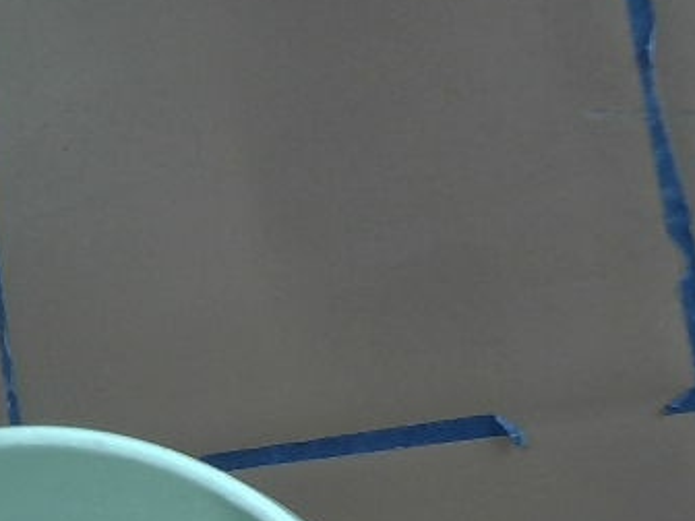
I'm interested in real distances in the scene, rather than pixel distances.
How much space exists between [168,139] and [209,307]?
9.2 centimetres

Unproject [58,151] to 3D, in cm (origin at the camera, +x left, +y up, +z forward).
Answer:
(16.3, 6.1, 55.4)

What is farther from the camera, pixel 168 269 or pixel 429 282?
pixel 168 269

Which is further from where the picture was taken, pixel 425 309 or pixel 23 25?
pixel 23 25

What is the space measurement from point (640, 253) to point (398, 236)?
11.0 cm

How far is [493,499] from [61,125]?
32.4 cm

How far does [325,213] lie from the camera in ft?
1.490

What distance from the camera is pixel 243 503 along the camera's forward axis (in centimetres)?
17.6

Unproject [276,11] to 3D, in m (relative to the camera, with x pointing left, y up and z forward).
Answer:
(0.034, 0.120, 0.476)

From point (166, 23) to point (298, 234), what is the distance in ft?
0.465

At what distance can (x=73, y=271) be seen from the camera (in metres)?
0.544

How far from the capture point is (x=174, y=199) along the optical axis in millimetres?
506

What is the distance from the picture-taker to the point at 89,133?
541 millimetres

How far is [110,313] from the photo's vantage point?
0.527 meters

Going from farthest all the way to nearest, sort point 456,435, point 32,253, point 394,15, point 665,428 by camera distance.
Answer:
1. point 32,253
2. point 394,15
3. point 456,435
4. point 665,428

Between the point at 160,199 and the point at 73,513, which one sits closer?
the point at 73,513

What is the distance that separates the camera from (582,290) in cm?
38.5

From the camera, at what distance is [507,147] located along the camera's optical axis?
1.331 ft

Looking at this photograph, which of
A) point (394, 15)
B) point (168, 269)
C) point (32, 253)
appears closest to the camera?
point (394, 15)

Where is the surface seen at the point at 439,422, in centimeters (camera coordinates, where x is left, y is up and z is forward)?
(-4.1, -7.2, 41.6)

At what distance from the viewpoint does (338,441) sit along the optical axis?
44.4 cm

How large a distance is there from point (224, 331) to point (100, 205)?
11.1 centimetres

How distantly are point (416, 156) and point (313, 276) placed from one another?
76mm
